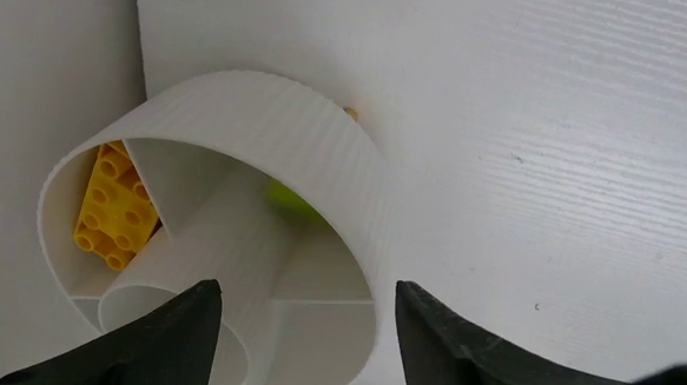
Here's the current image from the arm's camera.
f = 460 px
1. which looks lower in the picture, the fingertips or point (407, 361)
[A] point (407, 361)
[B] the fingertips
[A] point (407, 361)
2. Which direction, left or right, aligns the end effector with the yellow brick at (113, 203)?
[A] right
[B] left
[B] left
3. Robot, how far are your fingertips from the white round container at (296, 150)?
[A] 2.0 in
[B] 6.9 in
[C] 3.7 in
[A] 2.0 in
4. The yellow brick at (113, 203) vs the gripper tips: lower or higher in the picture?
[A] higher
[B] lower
[A] higher
